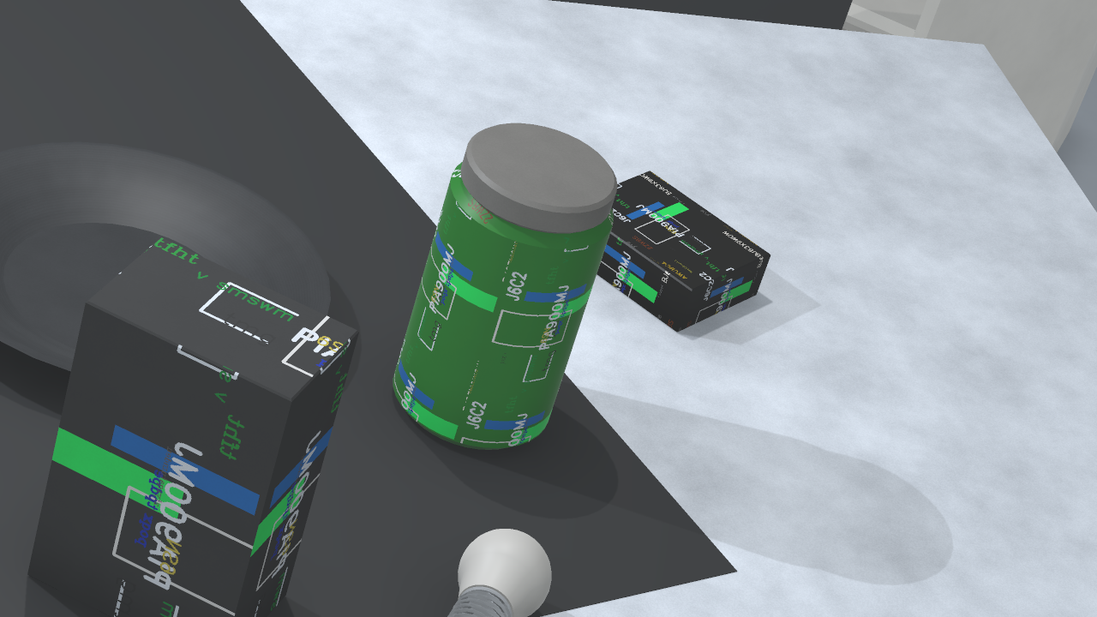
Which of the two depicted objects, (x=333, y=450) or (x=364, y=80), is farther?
(x=364, y=80)

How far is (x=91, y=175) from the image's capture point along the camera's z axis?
151.9 cm

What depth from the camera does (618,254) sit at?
1.581 metres

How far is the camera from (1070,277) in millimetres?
1725

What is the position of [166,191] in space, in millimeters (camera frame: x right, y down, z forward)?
(-195, -60, 1526)

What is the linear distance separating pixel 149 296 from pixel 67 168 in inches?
12.39

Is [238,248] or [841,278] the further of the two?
[841,278]

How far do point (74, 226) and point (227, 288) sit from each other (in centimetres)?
28.4

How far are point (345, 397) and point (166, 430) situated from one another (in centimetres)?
23.8

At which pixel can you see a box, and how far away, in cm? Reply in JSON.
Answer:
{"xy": [677, 254], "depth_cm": 157.9}

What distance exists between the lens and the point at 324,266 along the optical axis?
1.492m

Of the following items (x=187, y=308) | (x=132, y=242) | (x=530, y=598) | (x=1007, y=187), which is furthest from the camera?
(x=1007, y=187)

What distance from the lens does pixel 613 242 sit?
158.1 cm

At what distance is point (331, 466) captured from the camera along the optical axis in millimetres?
1401

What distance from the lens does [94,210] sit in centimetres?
151.0

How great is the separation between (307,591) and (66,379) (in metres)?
0.170

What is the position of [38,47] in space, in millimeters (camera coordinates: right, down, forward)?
(-279, -143, 1635)

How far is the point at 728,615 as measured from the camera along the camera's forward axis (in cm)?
138.8
